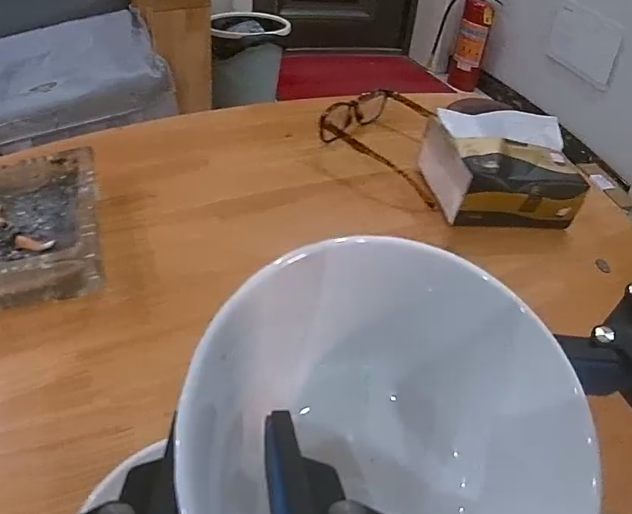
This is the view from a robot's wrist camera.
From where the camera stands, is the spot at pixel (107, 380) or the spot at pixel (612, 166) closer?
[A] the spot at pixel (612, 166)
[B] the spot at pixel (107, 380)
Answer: [B] the spot at pixel (107, 380)
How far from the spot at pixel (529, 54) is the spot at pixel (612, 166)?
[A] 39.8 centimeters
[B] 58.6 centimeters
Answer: [B] 58.6 centimeters
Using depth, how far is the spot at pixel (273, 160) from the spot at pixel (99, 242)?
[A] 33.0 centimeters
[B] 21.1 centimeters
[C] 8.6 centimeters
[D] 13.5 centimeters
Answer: [B] 21.1 centimeters
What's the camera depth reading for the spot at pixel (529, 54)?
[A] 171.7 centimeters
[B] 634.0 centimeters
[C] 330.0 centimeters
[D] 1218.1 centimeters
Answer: [A] 171.7 centimeters
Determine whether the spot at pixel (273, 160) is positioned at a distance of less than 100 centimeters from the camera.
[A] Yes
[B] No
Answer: [A] Yes
